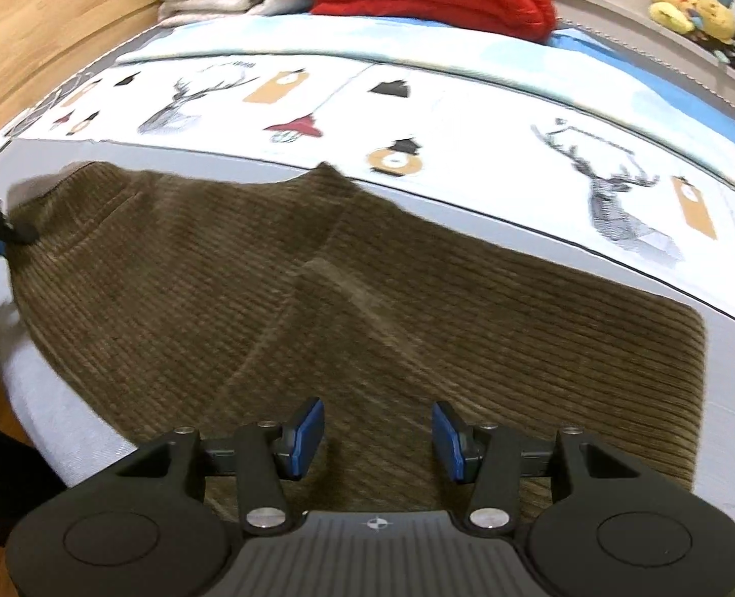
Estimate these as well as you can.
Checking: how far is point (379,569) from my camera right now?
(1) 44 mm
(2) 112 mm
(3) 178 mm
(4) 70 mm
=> (1)
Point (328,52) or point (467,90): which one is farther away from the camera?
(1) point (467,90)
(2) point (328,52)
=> (2)
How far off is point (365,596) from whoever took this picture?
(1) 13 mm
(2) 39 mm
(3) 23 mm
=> (2)
